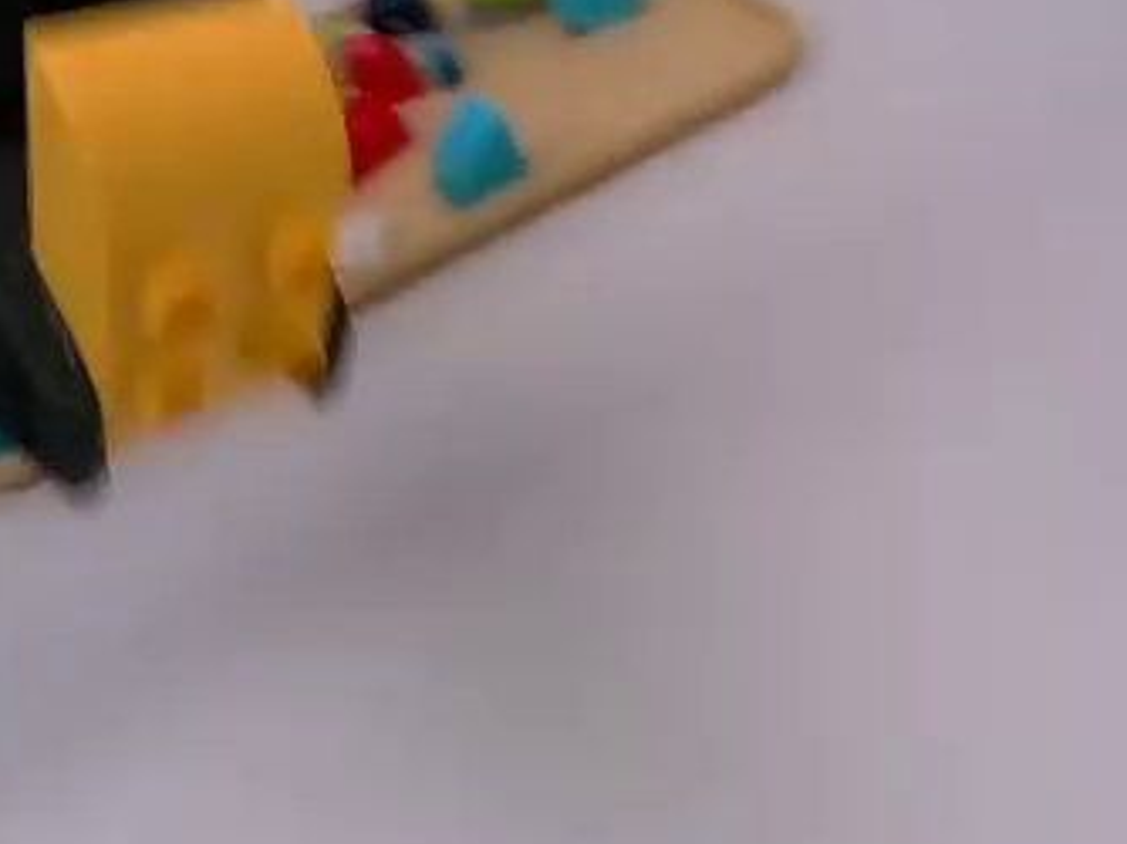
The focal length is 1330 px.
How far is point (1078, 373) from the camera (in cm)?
36.4
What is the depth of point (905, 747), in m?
0.298
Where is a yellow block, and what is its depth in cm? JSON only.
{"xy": [180, 140], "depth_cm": 14.3}
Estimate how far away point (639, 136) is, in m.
0.521
